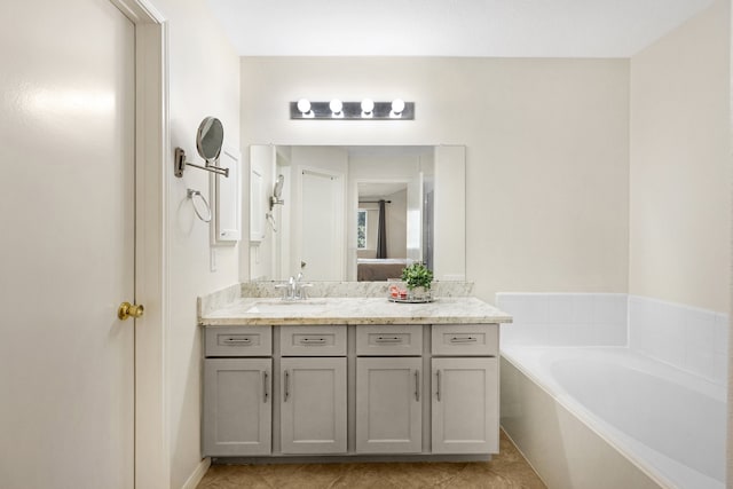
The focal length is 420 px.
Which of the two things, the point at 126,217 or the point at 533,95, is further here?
the point at 533,95

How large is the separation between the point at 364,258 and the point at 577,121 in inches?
67.9

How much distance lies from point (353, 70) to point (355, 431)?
7.44ft

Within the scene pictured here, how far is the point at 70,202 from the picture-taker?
1.32 meters

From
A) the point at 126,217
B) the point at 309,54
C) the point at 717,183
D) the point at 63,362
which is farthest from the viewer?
the point at 309,54

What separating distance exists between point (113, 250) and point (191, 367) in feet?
2.56

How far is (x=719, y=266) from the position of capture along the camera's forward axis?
7.14 ft

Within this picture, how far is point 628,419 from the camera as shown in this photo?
227 cm

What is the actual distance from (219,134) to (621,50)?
2.60 m

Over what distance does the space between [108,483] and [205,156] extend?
1.37 meters

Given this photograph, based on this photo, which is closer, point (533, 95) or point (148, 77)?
point (148, 77)

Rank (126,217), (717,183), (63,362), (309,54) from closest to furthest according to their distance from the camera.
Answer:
(63,362), (126,217), (717,183), (309,54)

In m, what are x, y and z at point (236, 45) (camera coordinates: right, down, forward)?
(-0.84, -1.28, 2.73)

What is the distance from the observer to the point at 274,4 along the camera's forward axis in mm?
2275

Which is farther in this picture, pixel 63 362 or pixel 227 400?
pixel 227 400

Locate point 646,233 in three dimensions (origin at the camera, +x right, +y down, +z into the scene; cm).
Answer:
(180, -7, 273)

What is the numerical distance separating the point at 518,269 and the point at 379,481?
1.61m

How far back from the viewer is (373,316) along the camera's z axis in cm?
222

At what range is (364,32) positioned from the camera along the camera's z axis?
256 centimetres

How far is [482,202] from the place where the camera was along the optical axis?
290cm

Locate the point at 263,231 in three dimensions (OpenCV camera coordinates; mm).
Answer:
(-696, -86, 2883)

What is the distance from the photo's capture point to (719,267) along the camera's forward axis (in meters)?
2.18

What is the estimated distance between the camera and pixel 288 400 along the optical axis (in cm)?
222
